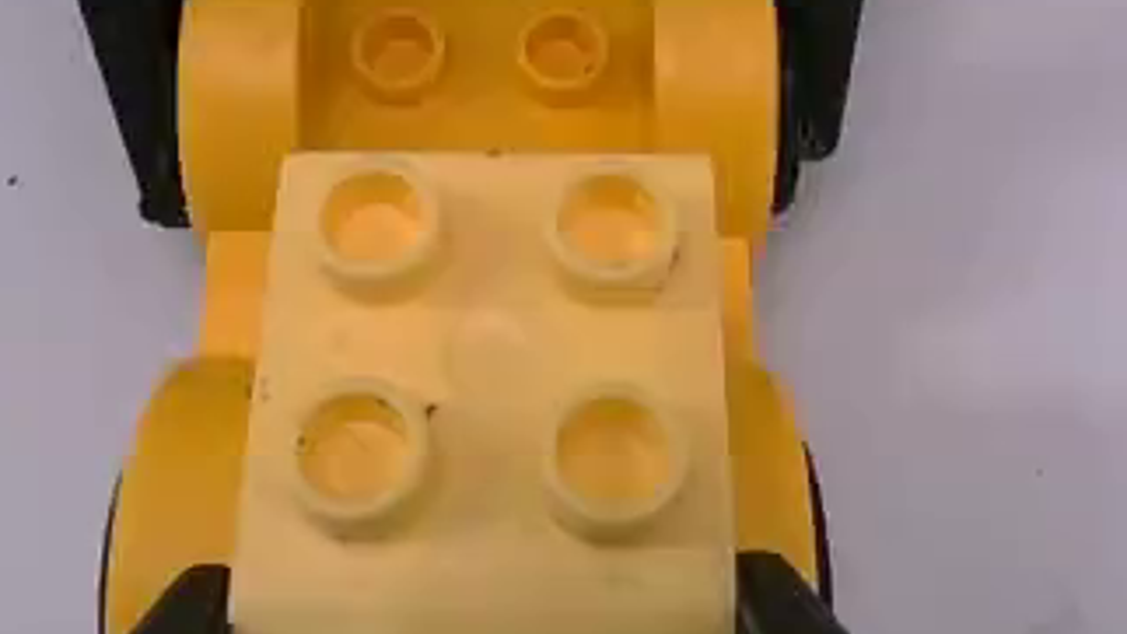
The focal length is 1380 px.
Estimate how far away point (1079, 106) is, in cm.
15.5
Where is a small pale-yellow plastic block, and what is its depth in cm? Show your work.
Location: (481, 593)
Opposite edges: (239, 521), (729, 521)
Size in pixels = 729 - 239 = 490 px
True size ~ 3.2 cm
Depth = focal length * true size / size in pixels = 1380 * 3.2 / 490 = 9.0 cm
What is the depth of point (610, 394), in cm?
9.1
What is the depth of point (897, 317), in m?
0.145
